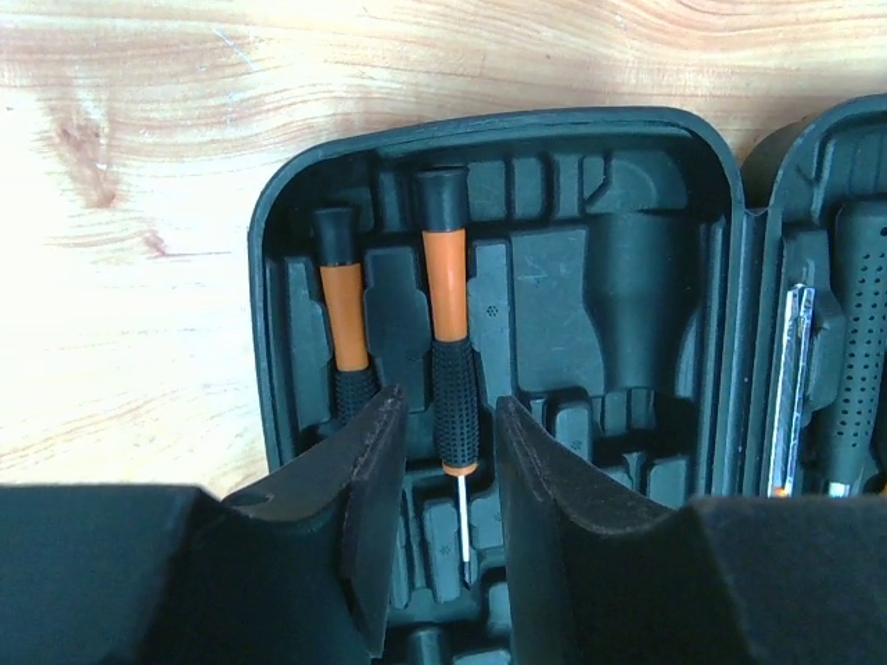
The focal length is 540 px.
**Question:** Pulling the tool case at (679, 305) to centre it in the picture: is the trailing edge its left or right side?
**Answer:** Right

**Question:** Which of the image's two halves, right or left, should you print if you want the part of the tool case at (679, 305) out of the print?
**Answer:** Left

